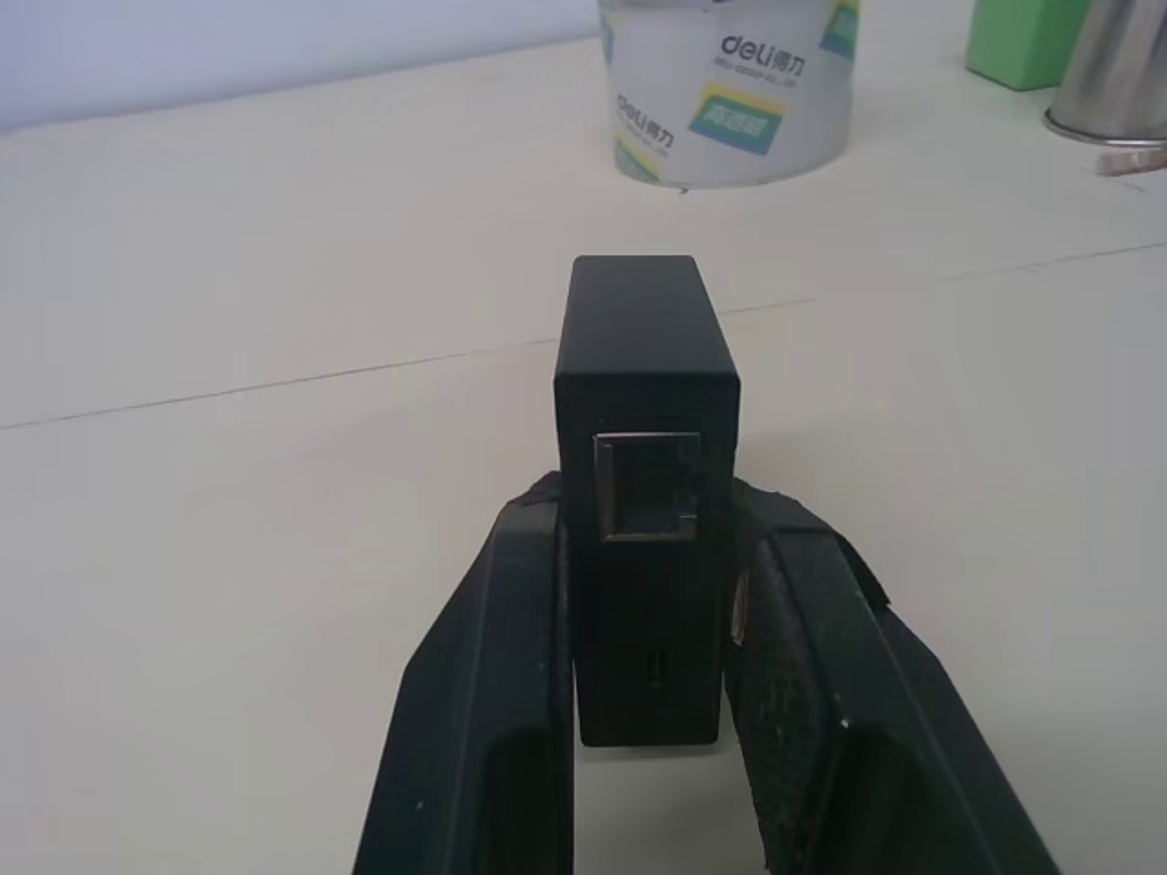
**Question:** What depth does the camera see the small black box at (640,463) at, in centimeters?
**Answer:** Approx. 8.0 cm.

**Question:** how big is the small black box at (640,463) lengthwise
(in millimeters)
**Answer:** Approx. 70 mm.

